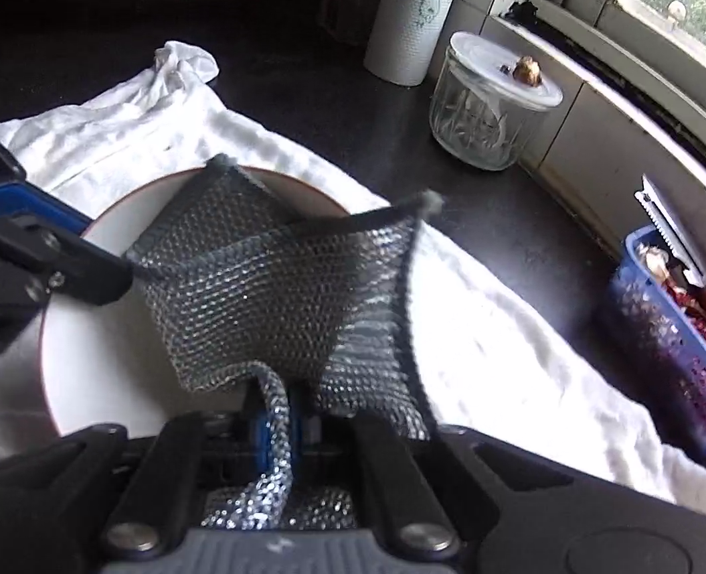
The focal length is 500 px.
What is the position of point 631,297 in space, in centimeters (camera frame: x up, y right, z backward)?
(-0.8, 18.0, -28.6)

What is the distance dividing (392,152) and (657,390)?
0.262 metres

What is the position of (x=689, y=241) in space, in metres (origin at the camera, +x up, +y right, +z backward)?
(0.032, 0.261, -0.319)

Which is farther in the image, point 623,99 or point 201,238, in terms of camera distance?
point 623,99

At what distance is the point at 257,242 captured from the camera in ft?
0.437

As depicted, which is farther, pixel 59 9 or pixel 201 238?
pixel 59 9

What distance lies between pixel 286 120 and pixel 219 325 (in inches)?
10.71

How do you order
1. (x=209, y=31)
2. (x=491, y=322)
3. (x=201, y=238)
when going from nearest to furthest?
(x=201, y=238) < (x=491, y=322) < (x=209, y=31)

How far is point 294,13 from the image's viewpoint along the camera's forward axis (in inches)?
21.47

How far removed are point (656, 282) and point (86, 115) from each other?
0.384 metres

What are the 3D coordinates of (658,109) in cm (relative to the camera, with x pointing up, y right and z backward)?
(15.3, 28.1, -36.8)

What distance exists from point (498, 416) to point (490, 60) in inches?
11.18

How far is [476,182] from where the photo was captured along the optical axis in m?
0.389

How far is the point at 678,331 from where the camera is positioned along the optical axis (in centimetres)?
26.0

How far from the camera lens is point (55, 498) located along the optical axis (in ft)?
0.185

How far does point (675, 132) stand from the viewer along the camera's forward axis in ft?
1.161

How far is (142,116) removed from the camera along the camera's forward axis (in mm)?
304

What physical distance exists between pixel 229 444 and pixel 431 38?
18.43 inches

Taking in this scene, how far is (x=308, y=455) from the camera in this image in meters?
0.100

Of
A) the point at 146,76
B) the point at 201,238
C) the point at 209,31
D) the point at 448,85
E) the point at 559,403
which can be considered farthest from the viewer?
the point at 209,31

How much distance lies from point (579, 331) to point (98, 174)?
0.316 m

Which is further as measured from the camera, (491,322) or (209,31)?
(209,31)

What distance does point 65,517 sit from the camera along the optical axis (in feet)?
0.177
